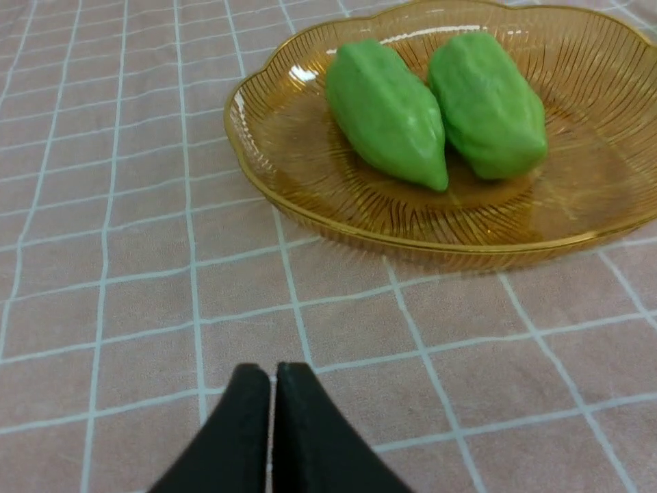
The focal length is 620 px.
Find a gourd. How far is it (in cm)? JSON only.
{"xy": [380, 100], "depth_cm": 31.0}
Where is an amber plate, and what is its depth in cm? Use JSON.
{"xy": [612, 83], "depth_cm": 33.7}
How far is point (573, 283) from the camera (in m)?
0.27
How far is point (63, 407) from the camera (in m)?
0.26
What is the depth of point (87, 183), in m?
0.37
